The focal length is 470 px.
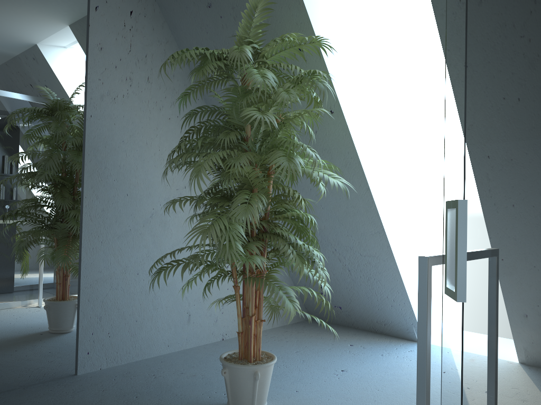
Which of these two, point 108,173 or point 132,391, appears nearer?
point 132,391

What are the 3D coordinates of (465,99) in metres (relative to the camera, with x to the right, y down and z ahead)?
(0.30, -0.16, 0.72)

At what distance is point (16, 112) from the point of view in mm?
2523

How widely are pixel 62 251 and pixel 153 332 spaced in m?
0.84

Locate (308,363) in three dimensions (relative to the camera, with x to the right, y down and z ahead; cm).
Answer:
(25, 106, 308)

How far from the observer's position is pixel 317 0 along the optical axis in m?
2.62

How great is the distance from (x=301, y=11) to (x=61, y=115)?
1.49m

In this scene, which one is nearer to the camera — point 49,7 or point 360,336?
point 49,7

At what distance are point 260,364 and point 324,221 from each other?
149cm

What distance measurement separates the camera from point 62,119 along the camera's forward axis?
2.71m

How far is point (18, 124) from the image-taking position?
2.53m

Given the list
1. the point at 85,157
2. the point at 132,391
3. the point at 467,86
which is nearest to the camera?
the point at 467,86

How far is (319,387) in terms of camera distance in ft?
8.67

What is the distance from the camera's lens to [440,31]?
7.29ft

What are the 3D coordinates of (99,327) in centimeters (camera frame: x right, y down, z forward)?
(-104, 76, 285)

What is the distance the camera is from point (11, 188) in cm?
251

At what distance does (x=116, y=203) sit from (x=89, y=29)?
106 centimetres

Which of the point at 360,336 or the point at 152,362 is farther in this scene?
the point at 360,336

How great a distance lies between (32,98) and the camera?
2586 mm

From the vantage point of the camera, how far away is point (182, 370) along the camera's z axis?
288 cm

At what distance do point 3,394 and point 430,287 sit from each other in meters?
2.28

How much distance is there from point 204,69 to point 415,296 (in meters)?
2.38

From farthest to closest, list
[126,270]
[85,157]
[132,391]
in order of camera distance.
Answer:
1. [126,270]
2. [85,157]
3. [132,391]
